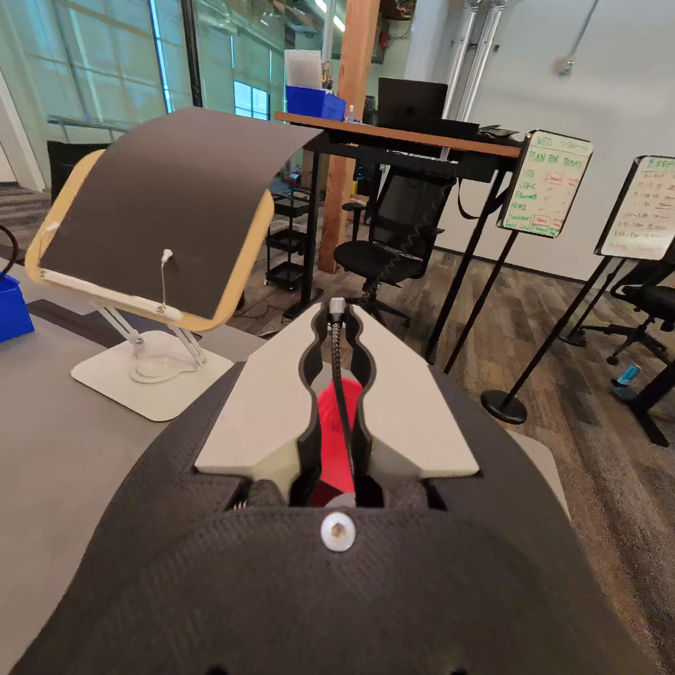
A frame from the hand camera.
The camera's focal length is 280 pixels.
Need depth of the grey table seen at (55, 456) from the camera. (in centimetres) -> about 36.4 centimetres
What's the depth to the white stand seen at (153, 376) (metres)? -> about 0.486 metres
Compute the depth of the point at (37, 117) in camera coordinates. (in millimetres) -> about 3651 millimetres
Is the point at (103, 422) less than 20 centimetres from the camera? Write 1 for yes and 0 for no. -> 0
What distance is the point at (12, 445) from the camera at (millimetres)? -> about 369 millimetres
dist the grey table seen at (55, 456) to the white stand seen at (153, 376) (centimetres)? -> about 15.7 centimetres
